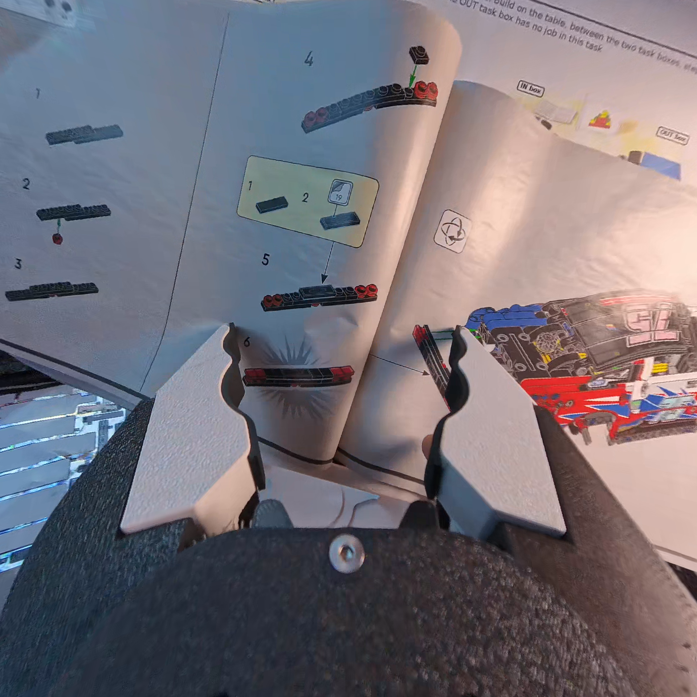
(1) what is distance of the spot at pixel [222, 195] to the camera
Solution: 14.1 centimetres.
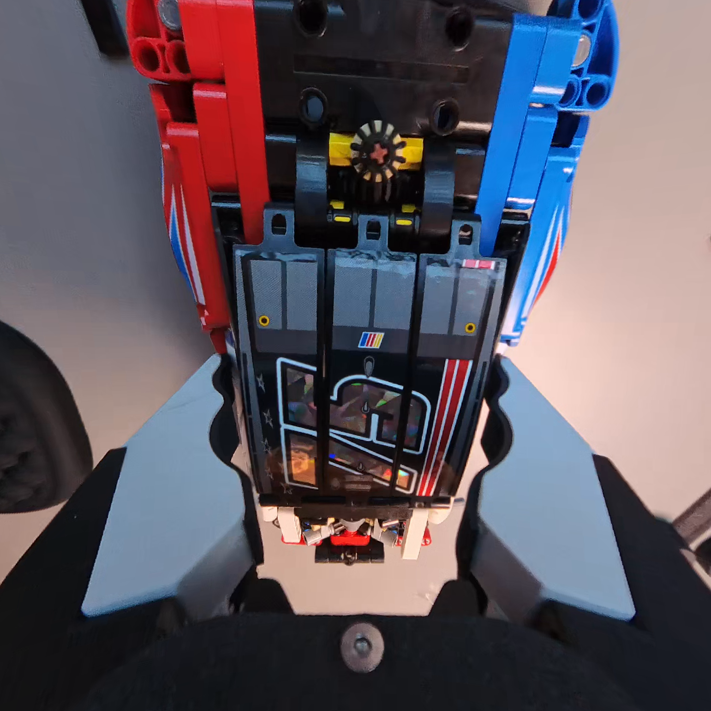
(2) what is distance of the spot at pixel [704, 263] to the camera
Solution: 16.0 centimetres.
